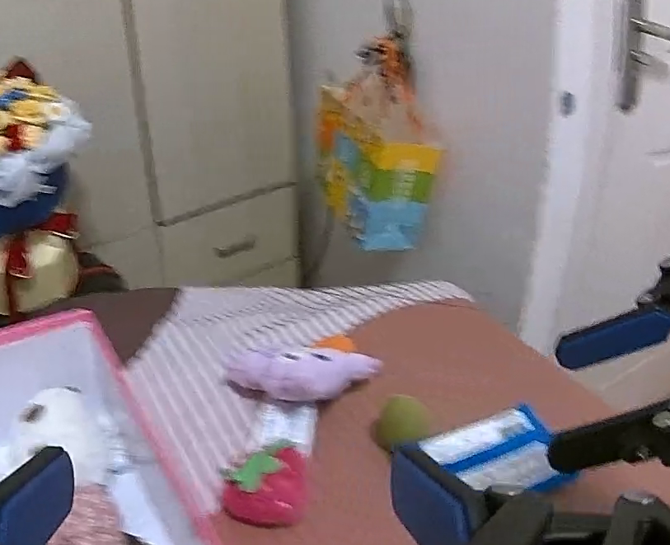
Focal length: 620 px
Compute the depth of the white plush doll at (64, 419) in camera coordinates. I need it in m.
0.395

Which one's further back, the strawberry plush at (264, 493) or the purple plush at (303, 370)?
purple plush

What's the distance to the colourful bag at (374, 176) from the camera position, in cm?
98.3

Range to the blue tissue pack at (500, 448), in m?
0.457

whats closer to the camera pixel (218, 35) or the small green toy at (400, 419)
small green toy at (400, 419)

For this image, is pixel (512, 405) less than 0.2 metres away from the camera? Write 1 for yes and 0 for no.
0

